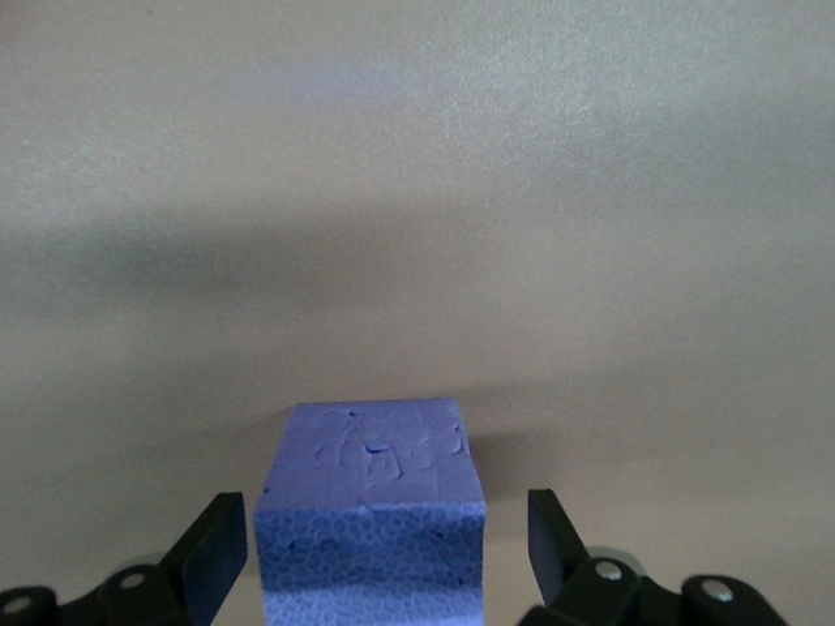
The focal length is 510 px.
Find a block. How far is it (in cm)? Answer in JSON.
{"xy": [369, 514], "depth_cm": 12.2}
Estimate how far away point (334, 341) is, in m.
0.18
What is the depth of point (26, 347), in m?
0.17
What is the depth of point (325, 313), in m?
0.17
